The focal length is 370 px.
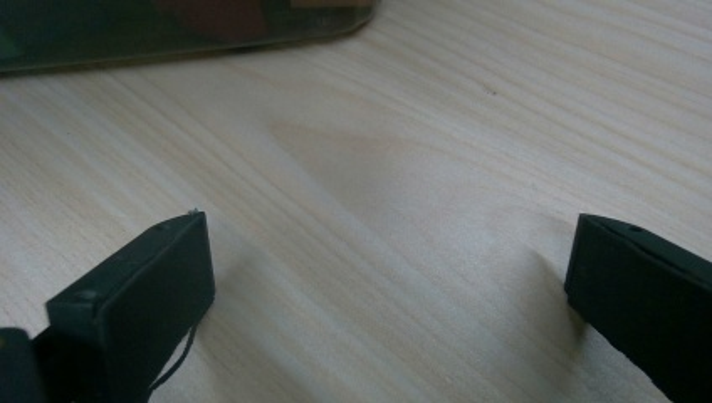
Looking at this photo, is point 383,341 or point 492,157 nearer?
point 383,341

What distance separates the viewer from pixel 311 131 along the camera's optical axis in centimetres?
12.1

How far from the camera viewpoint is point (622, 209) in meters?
0.107

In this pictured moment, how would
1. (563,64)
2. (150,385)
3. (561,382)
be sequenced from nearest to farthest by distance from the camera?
(150,385) < (561,382) < (563,64)

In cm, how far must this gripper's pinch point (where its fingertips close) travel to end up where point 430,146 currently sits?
2.9

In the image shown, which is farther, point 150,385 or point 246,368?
point 246,368

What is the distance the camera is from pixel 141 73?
13.3cm

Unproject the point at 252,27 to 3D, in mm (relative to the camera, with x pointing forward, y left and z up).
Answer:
(129, 36, 61)

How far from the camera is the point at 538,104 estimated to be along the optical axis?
12.6 cm

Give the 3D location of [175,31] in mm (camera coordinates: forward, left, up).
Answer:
(125, 62, 59)

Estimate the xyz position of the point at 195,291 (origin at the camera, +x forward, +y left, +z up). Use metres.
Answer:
(0.075, 0.033, -0.019)

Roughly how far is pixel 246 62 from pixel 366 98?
0.157 feet

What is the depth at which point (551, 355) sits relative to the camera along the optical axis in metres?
0.089

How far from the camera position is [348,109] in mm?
125

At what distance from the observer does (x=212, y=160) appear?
116mm

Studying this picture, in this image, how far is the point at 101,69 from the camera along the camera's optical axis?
13.4cm

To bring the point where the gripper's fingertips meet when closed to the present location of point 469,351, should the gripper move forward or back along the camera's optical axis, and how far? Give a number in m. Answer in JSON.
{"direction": "back", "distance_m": 0.023}

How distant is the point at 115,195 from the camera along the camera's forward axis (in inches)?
4.35

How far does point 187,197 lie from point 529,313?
0.102 m

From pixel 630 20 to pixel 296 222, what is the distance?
6.11 inches

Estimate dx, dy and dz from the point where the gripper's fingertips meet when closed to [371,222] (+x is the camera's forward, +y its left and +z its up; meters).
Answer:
(-0.006, 0.004, 0.000)

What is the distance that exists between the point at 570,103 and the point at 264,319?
12.2 cm

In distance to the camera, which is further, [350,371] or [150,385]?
[350,371]

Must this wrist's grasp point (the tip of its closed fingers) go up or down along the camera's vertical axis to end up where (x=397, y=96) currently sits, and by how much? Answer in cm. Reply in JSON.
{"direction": "up", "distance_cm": 4.3}

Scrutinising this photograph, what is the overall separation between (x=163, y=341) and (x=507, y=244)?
8.7 cm

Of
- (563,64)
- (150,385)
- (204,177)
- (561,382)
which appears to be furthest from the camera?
(563,64)
